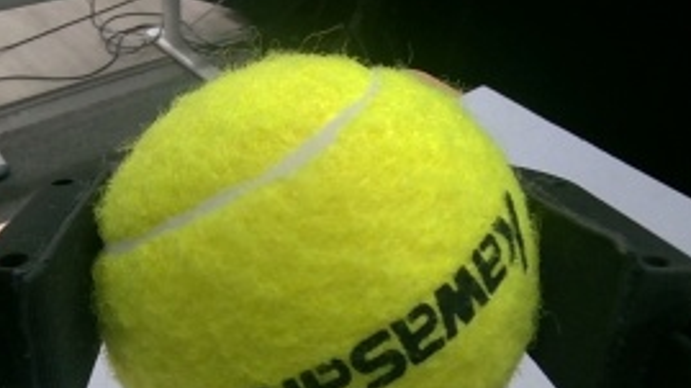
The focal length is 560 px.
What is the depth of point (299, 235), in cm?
7.4
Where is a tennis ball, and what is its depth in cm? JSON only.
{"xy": [317, 283], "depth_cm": 7.3}
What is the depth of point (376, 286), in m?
0.073
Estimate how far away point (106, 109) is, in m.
1.777
